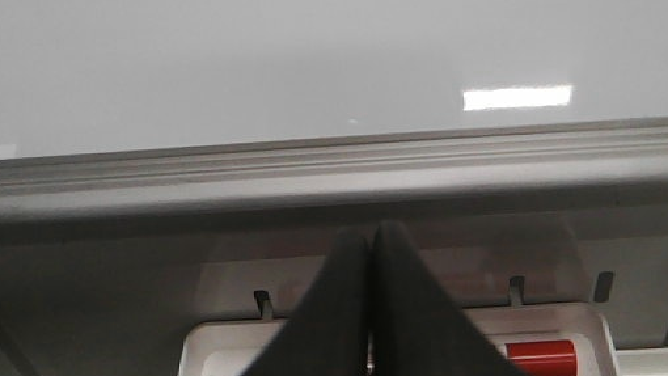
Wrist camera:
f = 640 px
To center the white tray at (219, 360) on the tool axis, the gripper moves 0.074 metres to the left and 0.160 metres down.
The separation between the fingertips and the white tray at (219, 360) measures 0.233 metres.
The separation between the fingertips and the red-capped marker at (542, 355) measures 0.223 metres.
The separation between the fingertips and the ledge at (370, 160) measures 0.083 metres.
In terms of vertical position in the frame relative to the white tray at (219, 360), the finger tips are further up.
